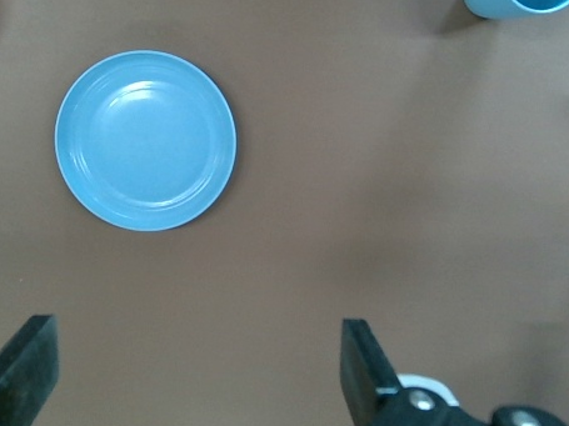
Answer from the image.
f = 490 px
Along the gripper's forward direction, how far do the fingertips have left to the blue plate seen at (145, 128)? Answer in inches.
15.4 inches
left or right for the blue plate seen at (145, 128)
left
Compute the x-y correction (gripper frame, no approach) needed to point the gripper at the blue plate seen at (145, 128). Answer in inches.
3.4 inches to the left, then 1.8 inches up
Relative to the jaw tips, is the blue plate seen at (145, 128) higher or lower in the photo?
higher
